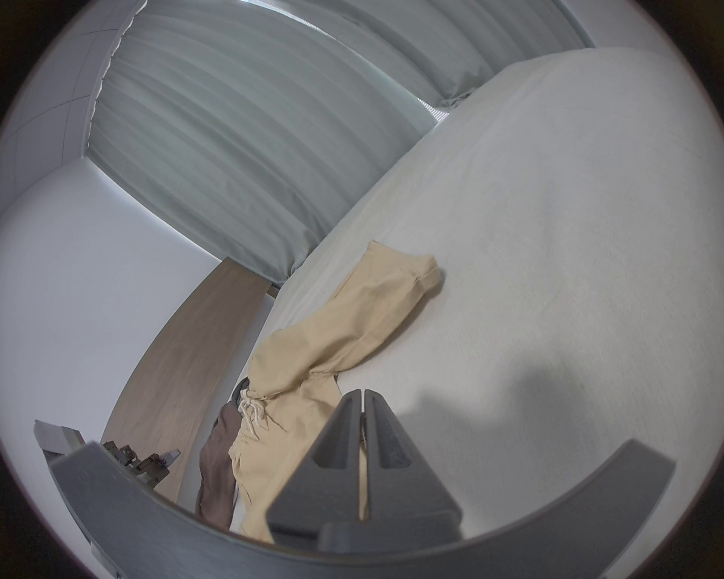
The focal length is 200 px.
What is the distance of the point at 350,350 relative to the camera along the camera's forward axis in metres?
0.20

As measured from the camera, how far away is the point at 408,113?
0.72m

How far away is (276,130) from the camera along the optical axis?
0.77 m

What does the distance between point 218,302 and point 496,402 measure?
4.352 ft

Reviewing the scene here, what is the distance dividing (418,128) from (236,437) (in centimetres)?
132.9

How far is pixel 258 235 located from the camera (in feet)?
3.81

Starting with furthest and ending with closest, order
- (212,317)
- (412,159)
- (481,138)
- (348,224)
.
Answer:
1. (212,317)
2. (348,224)
3. (412,159)
4. (481,138)

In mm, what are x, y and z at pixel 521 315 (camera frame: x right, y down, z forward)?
(105, 17, 106)

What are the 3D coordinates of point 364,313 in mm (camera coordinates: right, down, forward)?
(4, 24, 202)

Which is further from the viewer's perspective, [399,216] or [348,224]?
[348,224]

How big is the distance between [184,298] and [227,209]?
61.6 centimetres

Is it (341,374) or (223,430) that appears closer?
(341,374)

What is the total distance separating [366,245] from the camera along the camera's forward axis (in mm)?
438

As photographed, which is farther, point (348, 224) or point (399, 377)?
point (348, 224)

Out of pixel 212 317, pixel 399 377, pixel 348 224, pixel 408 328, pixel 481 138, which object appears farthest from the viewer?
pixel 212 317

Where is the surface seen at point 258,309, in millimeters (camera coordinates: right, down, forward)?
(-666, 128, 1181)

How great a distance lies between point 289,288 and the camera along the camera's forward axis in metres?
1.05

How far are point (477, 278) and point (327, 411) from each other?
0.672 ft

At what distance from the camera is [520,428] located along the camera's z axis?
0.07 metres

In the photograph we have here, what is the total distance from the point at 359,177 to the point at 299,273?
0.62 meters

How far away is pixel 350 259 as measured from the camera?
18.24 inches

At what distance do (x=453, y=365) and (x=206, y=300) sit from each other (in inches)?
51.30

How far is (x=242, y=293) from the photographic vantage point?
116.2 centimetres
